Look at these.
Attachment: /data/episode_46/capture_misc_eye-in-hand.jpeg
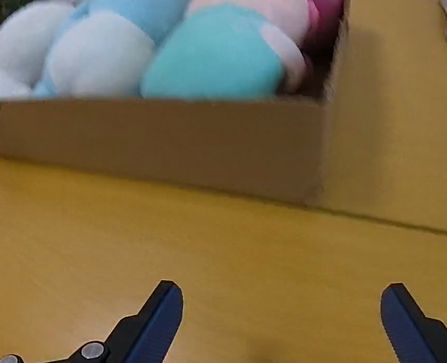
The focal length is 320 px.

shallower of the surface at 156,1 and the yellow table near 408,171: yellow table near 408,171
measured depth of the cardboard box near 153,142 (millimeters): 219
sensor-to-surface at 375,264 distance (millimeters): 175
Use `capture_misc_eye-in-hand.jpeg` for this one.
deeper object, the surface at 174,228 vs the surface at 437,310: surface at 174,228
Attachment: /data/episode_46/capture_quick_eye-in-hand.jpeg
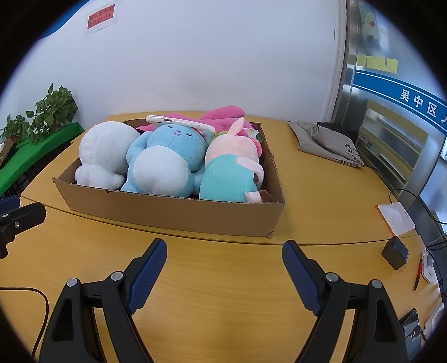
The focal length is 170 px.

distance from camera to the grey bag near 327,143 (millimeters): 585
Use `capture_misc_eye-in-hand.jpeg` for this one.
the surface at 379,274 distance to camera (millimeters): 169
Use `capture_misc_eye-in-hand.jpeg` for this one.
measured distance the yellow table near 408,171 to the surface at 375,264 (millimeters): 91
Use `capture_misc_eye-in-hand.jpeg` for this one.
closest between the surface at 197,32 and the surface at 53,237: surface at 197,32
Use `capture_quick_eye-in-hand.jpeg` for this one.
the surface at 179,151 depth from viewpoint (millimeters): 292
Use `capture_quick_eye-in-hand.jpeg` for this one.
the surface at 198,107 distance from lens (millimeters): 906
